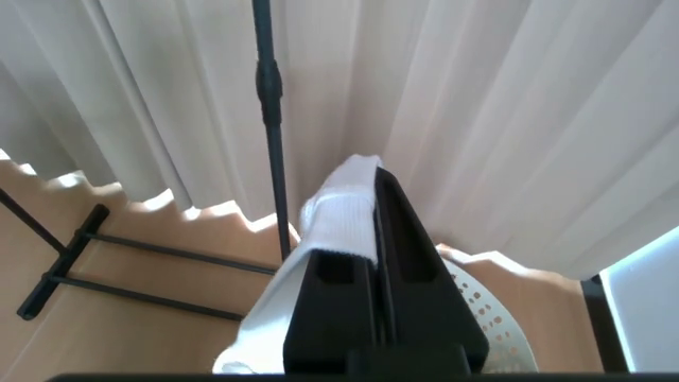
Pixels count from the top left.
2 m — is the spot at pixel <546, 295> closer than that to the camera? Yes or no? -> Yes.
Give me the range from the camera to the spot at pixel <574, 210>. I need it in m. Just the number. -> 0.943
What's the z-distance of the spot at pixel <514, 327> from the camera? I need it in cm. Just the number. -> 78.8
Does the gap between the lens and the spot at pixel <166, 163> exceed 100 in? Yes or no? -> No.
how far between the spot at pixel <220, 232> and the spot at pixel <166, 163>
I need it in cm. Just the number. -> 32.6
